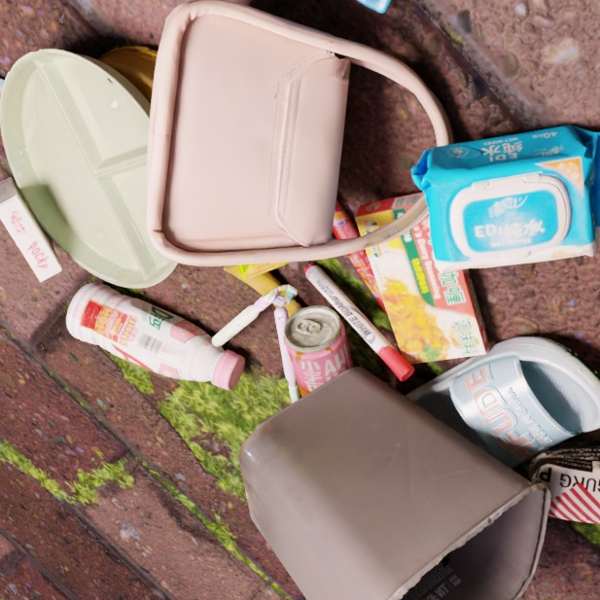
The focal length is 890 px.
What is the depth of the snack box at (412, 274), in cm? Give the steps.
Edge pixels: (392, 197), (449, 360)
Real size ≈ 15.0 cm
Size in pixels = sqrt((449 - 392)^2 + (360 - 197)^2) = 173 px
Depth = focal length * real size / size in pixels = 890 * 15.0 / 173 = 77.2 cm
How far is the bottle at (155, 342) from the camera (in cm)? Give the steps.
Edge pixels: (70, 302), (240, 377)
Real size ≈ 20.3 cm
Size in pixels = sqrt((240 - 70)^2 + (377 - 302)^2) = 186 px
Depth = focal length * real size / size in pixels = 890 * 20.3 / 186 = 97.1 cm
